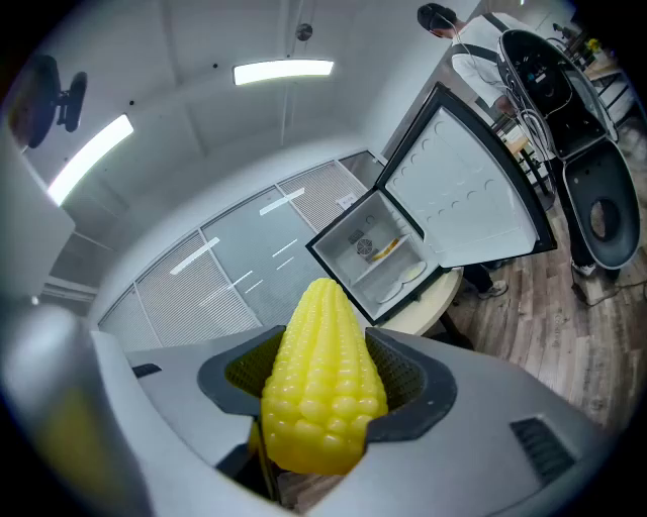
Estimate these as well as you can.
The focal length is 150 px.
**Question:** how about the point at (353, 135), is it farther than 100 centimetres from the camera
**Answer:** Yes.

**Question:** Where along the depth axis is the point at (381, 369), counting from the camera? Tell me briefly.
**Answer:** About 8.3 centimetres from the camera.

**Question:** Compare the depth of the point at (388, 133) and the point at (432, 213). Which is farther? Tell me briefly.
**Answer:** That would be the point at (388, 133).

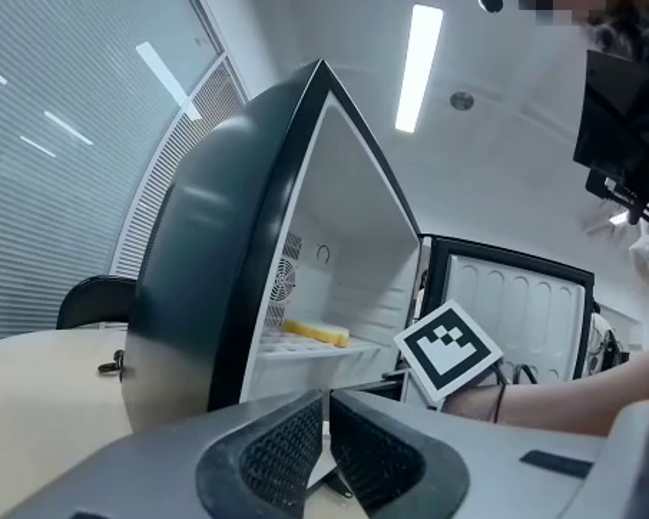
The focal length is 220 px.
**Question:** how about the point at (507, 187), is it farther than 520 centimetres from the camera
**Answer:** No.

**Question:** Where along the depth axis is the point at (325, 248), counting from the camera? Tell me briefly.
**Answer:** About 51.5 centimetres from the camera.

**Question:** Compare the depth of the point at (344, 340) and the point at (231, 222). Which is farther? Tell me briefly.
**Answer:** That would be the point at (344, 340).

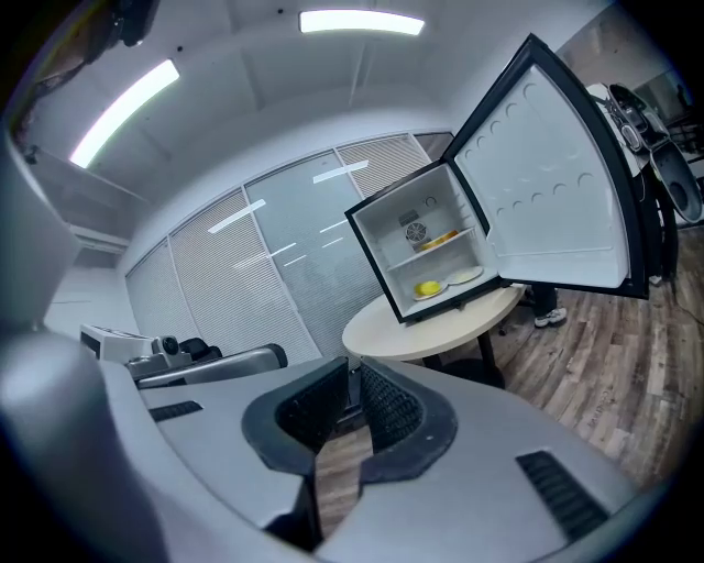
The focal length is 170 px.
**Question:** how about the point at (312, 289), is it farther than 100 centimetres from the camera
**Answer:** Yes.

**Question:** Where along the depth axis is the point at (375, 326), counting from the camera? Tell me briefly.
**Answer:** About 75.4 centimetres from the camera.

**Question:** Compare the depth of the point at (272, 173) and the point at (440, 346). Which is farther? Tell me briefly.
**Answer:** That would be the point at (272, 173).

